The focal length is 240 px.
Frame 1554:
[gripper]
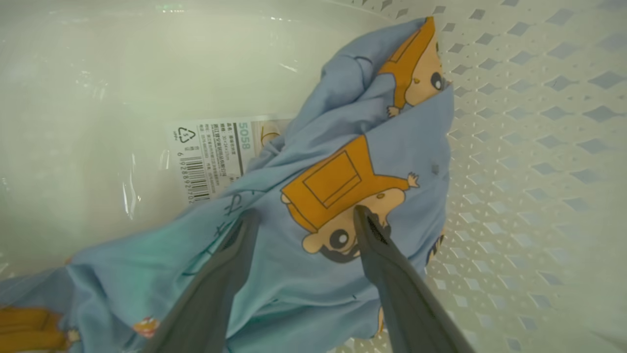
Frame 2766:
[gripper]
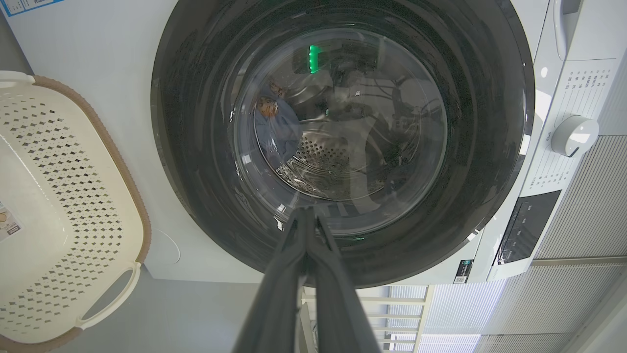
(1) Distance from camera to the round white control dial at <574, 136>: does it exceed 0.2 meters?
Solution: yes
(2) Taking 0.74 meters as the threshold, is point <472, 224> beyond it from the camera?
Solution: no
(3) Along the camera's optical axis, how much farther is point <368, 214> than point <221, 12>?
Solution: 0.144 meters
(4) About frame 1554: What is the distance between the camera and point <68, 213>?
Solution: 0.109 meters
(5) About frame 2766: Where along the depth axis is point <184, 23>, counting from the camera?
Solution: 0.243 meters
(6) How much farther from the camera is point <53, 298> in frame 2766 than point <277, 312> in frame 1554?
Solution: 0.185 meters
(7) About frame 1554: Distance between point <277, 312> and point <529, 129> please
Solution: 0.141 meters
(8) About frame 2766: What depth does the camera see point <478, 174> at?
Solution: 0.288 meters
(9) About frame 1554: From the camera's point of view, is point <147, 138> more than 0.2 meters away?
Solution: no
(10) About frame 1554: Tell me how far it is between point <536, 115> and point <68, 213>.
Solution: 0.213 meters
